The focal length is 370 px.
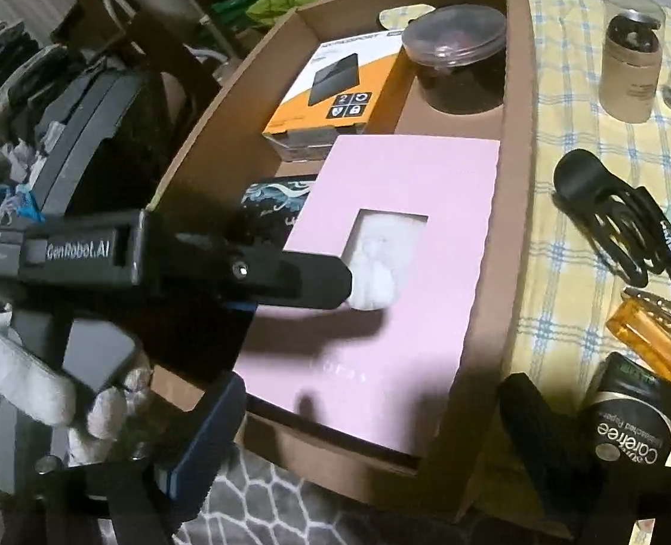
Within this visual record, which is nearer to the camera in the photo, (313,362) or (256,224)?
(313,362)

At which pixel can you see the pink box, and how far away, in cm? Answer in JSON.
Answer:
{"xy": [428, 212], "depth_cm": 18.0}

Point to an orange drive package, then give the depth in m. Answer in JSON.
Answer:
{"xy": [332, 94], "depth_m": 0.273}

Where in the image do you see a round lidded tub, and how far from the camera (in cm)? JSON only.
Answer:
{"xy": [456, 52], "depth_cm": 21.4}

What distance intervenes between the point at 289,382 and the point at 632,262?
0.631ft

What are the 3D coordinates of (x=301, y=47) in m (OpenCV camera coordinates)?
(-0.039, -0.225, 0.318)

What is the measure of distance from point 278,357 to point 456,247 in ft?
0.330

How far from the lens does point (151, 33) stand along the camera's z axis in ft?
2.124

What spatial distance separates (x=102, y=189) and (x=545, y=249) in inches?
8.97

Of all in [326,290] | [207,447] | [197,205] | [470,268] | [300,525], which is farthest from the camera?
[197,205]

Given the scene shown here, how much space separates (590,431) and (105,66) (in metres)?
1.081

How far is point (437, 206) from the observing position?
0.589ft

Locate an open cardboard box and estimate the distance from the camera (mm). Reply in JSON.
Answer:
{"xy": [517, 176], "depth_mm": 116}

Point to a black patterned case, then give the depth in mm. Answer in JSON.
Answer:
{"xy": [276, 194], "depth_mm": 273}

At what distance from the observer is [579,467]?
0.202ft

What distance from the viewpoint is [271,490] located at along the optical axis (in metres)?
0.200

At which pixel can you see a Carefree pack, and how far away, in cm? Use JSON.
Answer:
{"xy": [630, 427], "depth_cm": 10.8}

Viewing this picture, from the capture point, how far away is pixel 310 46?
32.8cm

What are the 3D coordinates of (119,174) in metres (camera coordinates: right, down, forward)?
(-0.099, -0.044, 0.141)

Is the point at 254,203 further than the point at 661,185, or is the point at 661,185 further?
the point at 254,203

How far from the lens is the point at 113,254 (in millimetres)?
86

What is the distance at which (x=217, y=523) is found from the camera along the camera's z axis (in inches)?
7.98

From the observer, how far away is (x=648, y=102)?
17.1 cm
